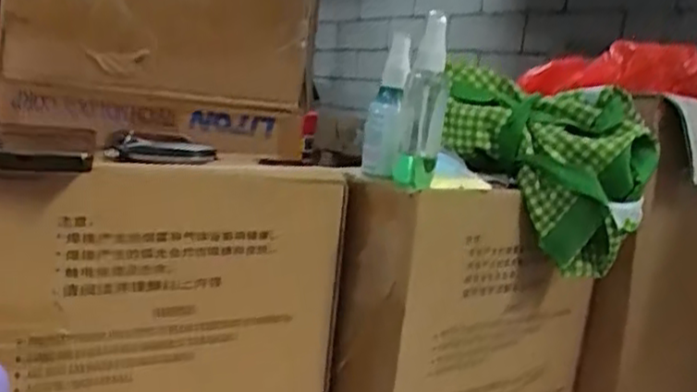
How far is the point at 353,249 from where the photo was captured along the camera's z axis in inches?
23.73

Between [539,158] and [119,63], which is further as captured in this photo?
[119,63]

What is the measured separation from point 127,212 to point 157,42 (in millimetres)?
304

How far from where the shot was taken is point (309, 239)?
57.6 cm

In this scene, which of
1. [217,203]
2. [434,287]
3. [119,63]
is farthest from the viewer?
[119,63]

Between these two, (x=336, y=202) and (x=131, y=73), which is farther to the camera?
(x=131, y=73)

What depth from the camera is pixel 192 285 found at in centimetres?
52.9

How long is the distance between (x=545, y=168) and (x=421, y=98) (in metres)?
0.134

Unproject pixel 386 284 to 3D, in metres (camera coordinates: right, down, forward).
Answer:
(0.031, 0.072, 0.584)

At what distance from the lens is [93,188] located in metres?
0.478

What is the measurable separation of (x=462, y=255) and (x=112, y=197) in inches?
11.15

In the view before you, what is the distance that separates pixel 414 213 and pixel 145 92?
368 mm

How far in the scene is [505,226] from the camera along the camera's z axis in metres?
0.626

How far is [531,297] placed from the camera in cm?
67.3

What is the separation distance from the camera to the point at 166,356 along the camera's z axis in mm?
529

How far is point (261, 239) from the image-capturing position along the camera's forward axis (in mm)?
554

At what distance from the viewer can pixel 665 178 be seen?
72.5 cm

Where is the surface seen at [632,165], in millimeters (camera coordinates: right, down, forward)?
(242, -26, 612)

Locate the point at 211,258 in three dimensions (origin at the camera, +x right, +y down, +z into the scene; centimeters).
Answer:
(-10.2, 4.6, 53.4)

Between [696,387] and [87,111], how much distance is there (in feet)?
2.357

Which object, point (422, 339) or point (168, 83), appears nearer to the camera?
point (422, 339)

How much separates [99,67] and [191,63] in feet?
0.299

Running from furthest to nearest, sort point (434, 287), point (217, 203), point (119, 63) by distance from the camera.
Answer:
point (119, 63), point (434, 287), point (217, 203)
